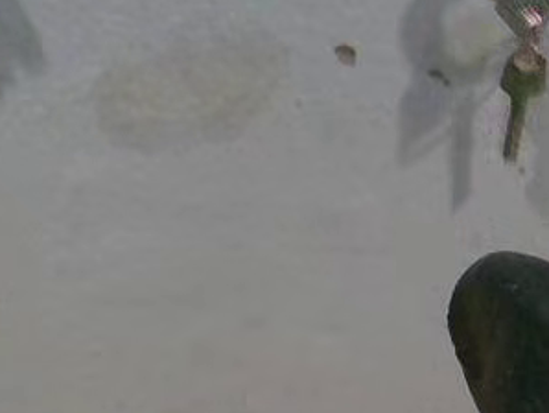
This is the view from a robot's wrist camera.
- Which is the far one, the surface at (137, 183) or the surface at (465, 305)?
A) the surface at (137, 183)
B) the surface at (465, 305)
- A)
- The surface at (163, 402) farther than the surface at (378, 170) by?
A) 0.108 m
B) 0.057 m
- B)
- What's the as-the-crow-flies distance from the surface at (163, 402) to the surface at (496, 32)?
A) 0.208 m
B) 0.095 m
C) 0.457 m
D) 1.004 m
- A)
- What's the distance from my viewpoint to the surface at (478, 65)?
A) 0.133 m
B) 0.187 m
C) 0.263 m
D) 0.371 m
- C)
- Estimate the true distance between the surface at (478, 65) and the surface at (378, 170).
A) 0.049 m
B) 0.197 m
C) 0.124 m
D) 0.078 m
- A)
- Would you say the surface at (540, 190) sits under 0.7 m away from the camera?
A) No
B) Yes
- B)
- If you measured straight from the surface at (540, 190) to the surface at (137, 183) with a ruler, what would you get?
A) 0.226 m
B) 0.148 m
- B)
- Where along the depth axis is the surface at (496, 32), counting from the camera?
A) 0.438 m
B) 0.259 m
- B)
